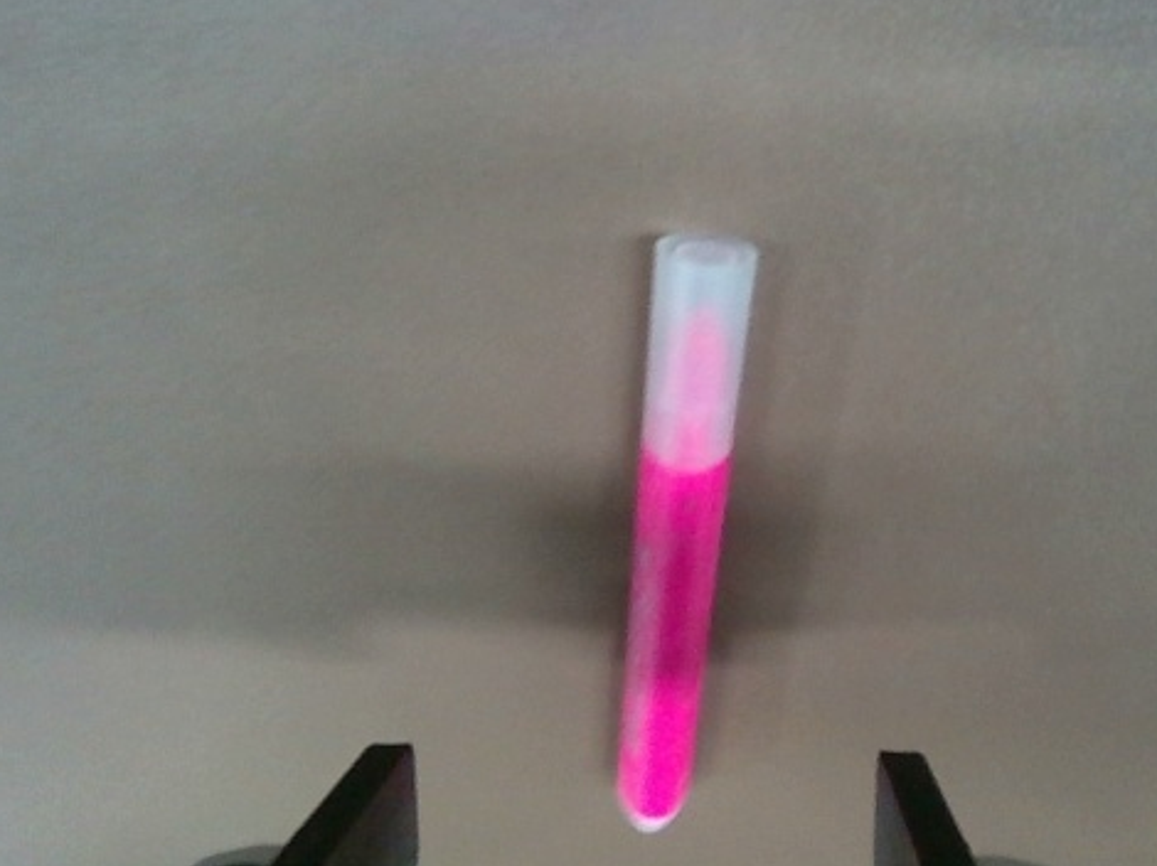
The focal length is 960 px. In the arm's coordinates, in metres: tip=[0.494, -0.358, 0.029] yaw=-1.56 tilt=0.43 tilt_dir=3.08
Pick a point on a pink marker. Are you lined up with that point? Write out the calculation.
Pink marker: pixel (678, 576)
Spot straight below the gripper: (656, 695)
Offset right in the picture: about 0.005 m
Offset up in the picture: about 0.030 m
Picture right, in the arm's axes = (cos(yaw), sin(yaw)) = (cos(-1.56), sin(-1.56)) = (0.011, -1.000)
Picture up, in the arm's axes = (-sin(yaw), cos(yaw)) = (1.000, 0.011)
Move = offset right * picture right + offset up * picture up = 0.005 * (0.011, -1.000) + 0.030 * (1.000, 0.011) = (0.030, -0.005) m
Target = tip + move = (0.494, -0.358) + (0.030, -0.005) = (0.524, -0.363) m
Length of the move = sqrt(0.030^2 + (-0.005)^2) = 0.030 m
Lined up (within 0.02 m)? 0.030 >= 0.02, so no
